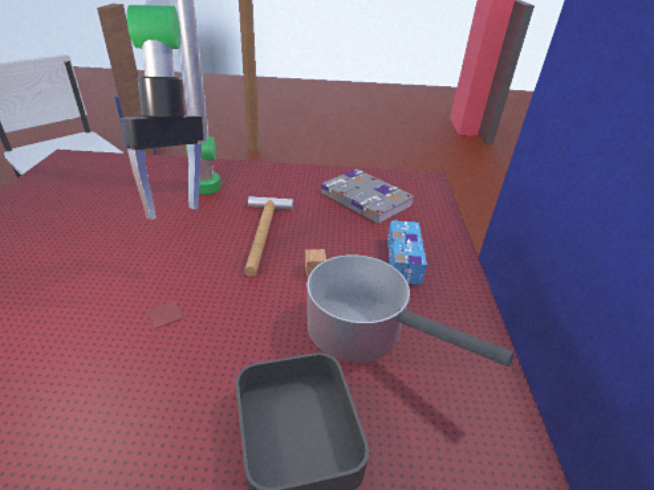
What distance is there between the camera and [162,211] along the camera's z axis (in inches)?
40.83

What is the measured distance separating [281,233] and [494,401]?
0.559 meters

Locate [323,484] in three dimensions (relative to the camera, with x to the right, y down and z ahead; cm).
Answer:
(-0.5, 28.3, 49.5)

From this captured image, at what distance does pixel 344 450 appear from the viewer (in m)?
0.568

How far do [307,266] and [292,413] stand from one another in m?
0.313

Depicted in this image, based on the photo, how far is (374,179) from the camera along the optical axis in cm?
117.1

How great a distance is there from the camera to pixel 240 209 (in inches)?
41.74

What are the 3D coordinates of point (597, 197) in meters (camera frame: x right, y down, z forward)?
(0.527, -0.090, 0.845)

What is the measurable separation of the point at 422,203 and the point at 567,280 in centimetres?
38.2

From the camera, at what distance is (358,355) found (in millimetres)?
683

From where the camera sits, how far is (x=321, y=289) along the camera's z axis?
30.79 inches

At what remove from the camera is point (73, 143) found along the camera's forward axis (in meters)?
2.147

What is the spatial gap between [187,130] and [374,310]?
459 millimetres

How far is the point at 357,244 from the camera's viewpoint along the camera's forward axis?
0.965 meters

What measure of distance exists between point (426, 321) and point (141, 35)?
0.601 meters

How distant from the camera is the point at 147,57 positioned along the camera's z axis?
642mm

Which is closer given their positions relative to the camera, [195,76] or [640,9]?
[640,9]

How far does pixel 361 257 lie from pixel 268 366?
0.861 ft

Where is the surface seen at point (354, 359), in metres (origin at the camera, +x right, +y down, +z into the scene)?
(0.045, 0.188, 0.689)
